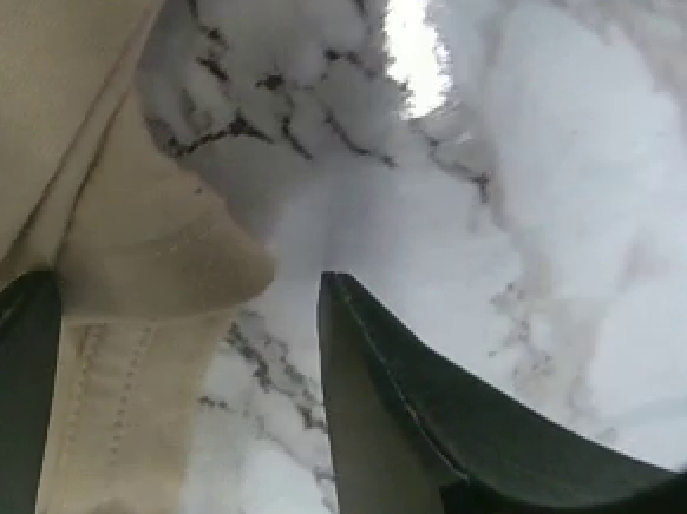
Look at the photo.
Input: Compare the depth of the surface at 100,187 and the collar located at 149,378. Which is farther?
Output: collar located at 149,378
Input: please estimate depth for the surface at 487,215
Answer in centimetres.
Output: 15.6
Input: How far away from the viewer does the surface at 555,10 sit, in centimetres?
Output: 13.7
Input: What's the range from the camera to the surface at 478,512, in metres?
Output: 0.064
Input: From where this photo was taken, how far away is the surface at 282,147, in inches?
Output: 5.7
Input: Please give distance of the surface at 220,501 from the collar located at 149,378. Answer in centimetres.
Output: 3.7
